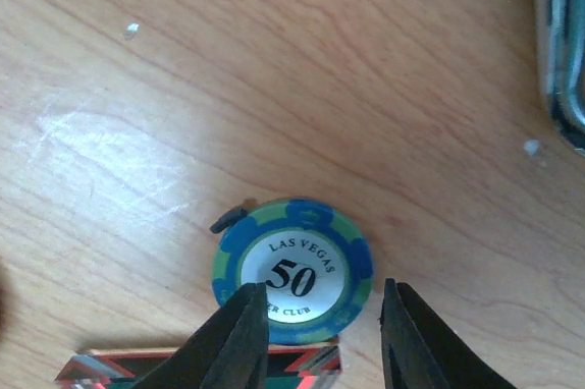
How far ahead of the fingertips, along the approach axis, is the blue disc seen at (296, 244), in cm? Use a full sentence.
Looking down the gripper's axis, the fingertips are behind the blue disc seen at (296, 244) by 0.6 centimetres.
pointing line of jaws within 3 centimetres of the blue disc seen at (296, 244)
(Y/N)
Y
